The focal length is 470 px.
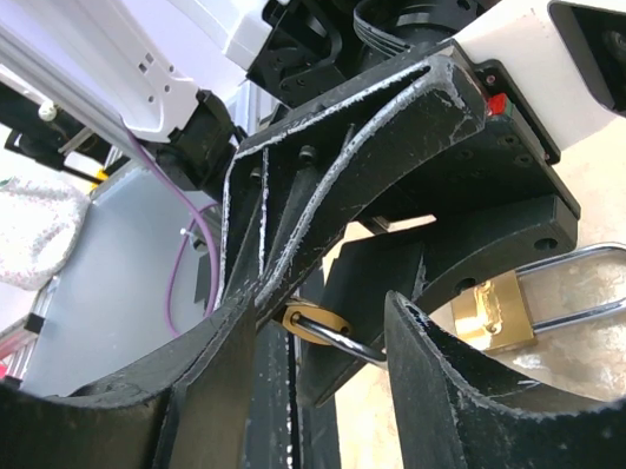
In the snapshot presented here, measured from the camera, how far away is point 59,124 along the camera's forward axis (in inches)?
59.21

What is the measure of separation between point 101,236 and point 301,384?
72.6cm

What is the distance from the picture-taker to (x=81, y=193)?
91.7 cm

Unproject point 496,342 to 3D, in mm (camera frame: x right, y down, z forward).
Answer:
(111, 65, 274)

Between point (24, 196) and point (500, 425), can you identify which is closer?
point (500, 425)

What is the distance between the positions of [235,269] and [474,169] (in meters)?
0.093

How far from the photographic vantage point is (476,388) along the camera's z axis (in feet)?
0.230

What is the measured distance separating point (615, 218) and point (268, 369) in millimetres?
283

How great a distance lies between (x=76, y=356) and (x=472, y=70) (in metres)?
0.662

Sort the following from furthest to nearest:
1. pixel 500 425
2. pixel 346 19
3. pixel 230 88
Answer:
pixel 230 88 → pixel 346 19 → pixel 500 425

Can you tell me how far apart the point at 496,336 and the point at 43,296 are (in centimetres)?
83.5

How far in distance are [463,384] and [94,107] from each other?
751 mm

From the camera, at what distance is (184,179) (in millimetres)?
472

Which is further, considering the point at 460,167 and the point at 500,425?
the point at 460,167

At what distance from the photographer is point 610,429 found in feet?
0.119

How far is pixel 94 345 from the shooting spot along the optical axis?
62.1cm

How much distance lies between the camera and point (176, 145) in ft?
1.428

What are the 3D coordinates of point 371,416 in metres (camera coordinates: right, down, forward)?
(0.041, 0.126, 0.317)

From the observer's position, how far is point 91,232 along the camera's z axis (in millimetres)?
861

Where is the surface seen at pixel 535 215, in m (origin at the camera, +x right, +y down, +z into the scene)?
(0.076, -0.007, 0.155)

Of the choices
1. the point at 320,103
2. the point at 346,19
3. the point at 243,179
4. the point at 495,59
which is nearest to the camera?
the point at 495,59

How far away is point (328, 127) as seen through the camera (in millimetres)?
151

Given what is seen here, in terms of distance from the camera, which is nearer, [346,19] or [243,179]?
[243,179]
